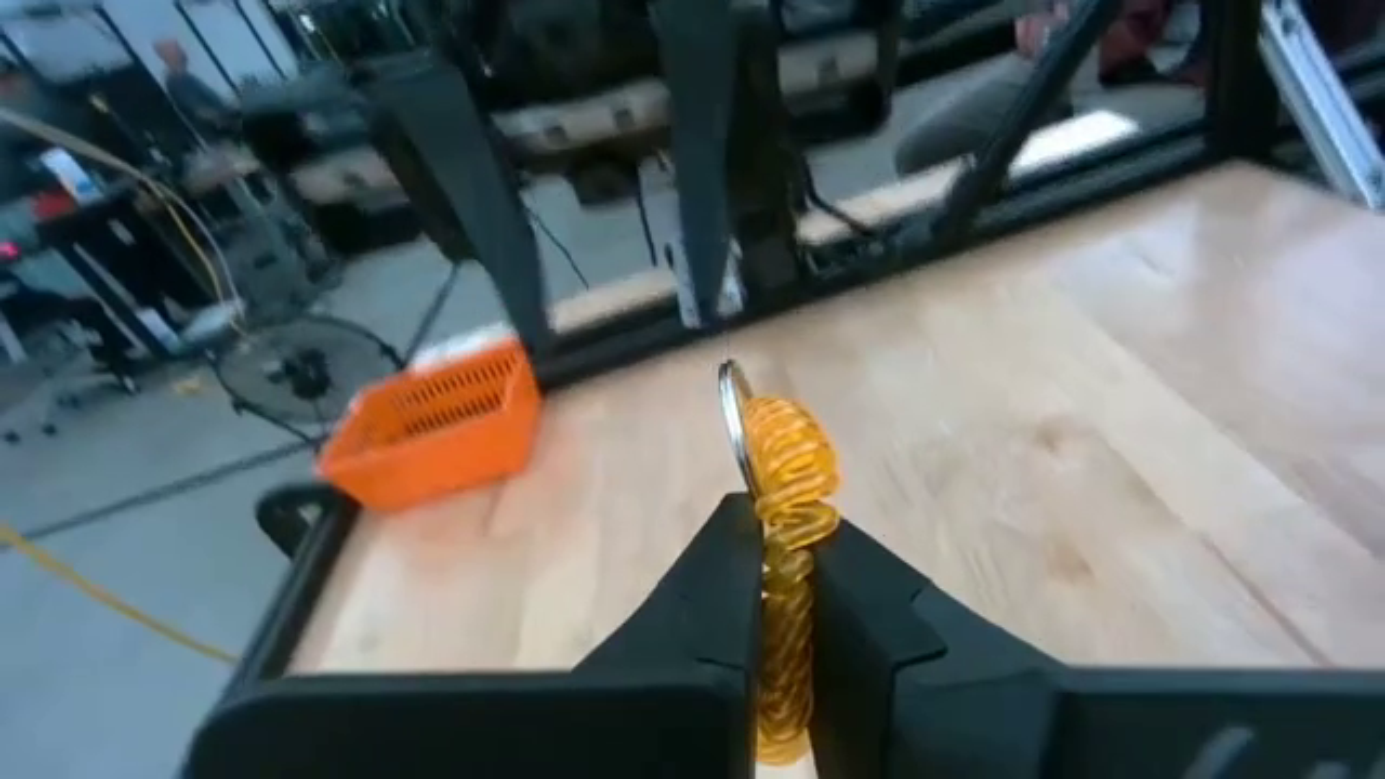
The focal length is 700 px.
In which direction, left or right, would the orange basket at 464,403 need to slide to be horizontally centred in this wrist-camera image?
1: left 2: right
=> 2
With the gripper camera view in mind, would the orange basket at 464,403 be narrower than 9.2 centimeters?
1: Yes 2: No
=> 2
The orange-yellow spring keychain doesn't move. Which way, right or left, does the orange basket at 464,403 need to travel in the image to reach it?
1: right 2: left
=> 1
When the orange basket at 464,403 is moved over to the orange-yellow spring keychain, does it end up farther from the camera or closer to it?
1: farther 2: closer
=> 2
